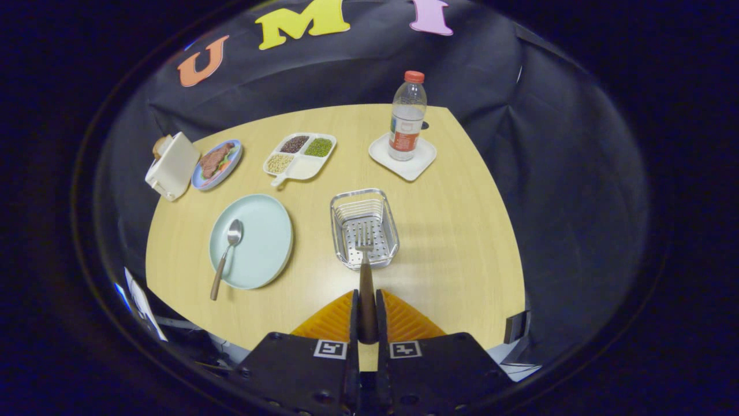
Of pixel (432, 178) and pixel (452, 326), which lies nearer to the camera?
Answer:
Pixel (452, 326)
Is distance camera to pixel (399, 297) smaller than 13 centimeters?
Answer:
No
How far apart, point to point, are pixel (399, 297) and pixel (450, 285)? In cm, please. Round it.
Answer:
9 centimeters
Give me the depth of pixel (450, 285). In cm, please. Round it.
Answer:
26 centimeters
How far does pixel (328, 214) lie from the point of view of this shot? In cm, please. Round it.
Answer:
33 centimeters
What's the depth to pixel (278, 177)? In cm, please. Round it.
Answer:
36 centimeters
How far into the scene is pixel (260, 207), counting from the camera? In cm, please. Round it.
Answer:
33 centimeters
